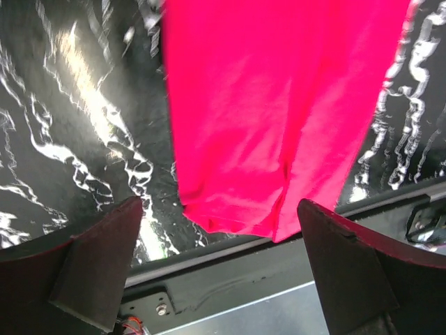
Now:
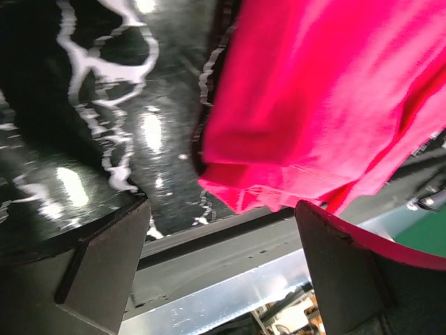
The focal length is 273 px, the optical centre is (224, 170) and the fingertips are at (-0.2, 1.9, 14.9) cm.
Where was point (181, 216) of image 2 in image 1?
[186, 238]
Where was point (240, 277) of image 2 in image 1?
[258, 306]
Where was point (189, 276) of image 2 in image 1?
[209, 292]
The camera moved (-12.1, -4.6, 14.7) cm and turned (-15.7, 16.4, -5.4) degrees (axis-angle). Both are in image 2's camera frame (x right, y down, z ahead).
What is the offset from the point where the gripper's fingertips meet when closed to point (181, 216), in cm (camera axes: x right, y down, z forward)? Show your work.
In image 1: (186, 238)
Lens distortion: small
With the camera's turn undone = (186, 238) rotated by (15.7, -16.4, 5.4) degrees = (99, 156)
Shift in x = 99 - 181 = -82 px
Pixels from centre = 99 - 224 = -125 px
Depth = (focal length * move right - pixels from centre * move ahead) / shift = (273 * (-12.1) - (-125) * 14.7) / (-82) = (-3303.3 - (-1837.5)) / (-82) = -1465.8 / (-82) = 17.9 cm
Right of the camera = (x - centre x) * depth / focal length = (181 - 224) * 17.9 / 273 = -2.8 cm
Down from the camera = (y - centre y) * depth / focal length = (216 - 170) * 17.9 / 273 = 3.0 cm
From the fingertips = (right, down, depth) - fingertips = (-2.8, 3.0, 17.9) - (-0.2, 1.9, 14.9) = (-2.6, 1.1, 3.0) cm
Would closing now pinch that exact spot? no
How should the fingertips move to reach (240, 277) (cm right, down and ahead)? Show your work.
In image 1: (258, 306)
Lens distortion: small
With the camera's turn undone = (258, 306) rotated by (15.7, -16.4, 5.4) degrees = (171, 221)
Shift in x = 171 - 240 = -69 px
Pixels from centre = 171 - 224 = -53 px
Depth = (focal length * move right - pixels from centre * move ahead) / shift = (273 * (-12.1) - (-53) * 14.7) / (-69) = (-3303.3 - (-779.1)) / (-69) = -2524.2 / (-69) = 36.6 cm
Right of the camera ~ 2.3 cm
Down from the camera ~ 14.4 cm
From the fingertips = (right, down, depth) - fingertips = (2.3, 14.4, 36.6) - (-0.2, 1.9, 14.9) = (2.5, 12.5, 21.7) cm
Would closing now pinch that exact spot? no
